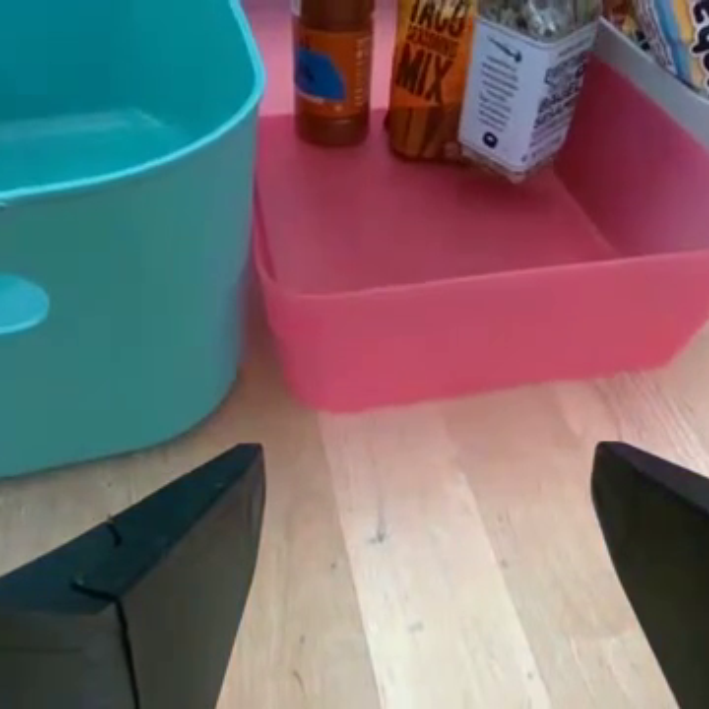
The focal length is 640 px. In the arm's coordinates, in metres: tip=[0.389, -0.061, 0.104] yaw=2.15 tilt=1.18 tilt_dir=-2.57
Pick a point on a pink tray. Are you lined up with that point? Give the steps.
Pink tray: at (461, 284)
Spot straight below the gripper: (395, 684)
Error right in the image ≈ 0.019 m
Error up in the image ≈ 0.089 m
Image right, in the arm's axes = (cos(yaw), sin(yaw)) = (cos(2.15), sin(2.15)) = (-0.547, 0.837)
Image up, in the arm's axes = (-sin(yaw), cos(yaw)) = (-0.837, -0.547)
Move = error right · image right + error up · image up = 0.019 · (-0.547, 0.837) + 0.089 · (-0.837, -0.547) = (-0.085, -0.033) m
Goal = tip + move = (0.389, -0.061) + (-0.085, -0.033) = (0.304, -0.094) m
Distance to move = √((-0.085)² + (-0.033)²) = 0.091 m
Lined up (within 0.02 m)? 0.091 ≥ 0.02, so no
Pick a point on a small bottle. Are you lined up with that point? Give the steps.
Small bottle: at (337, 128)
Spot straight below the gripper: (395, 684)
Error right in the image ≈ -0.026 m
Error up in the image ≈ 0.287 m
Image right, in the arm's axes = (cos(yaw), sin(yaw)) = (cos(2.15), sin(2.15)) = (-0.547, 0.837)
Image up, in the arm's axes = (-sin(yaw), cos(yaw)) = (-0.837, -0.547)
Move = error right · image right + error up · image up = -0.026 · (-0.547, 0.837) + 0.287 · (-0.837, -0.547) = (-0.226, -0.179) m
Goal = tip + move = (0.389, -0.061) + (-0.226, -0.179) = (0.163, -0.240) m
Distance to move = √((-0.226)² + (-0.179)²) = 0.288 m
Lined up (within 0.02 m)? 0.288 ≥ 0.02, so no
